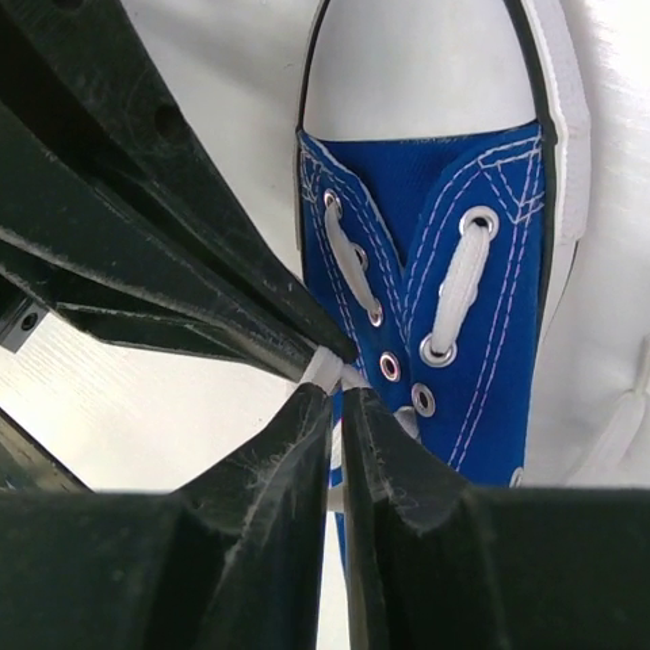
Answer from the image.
The TCP must translate sideways to align with the shoe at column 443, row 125, by 26 mm right.
Seen from the camera, the shoe lies at a depth of 141 mm.
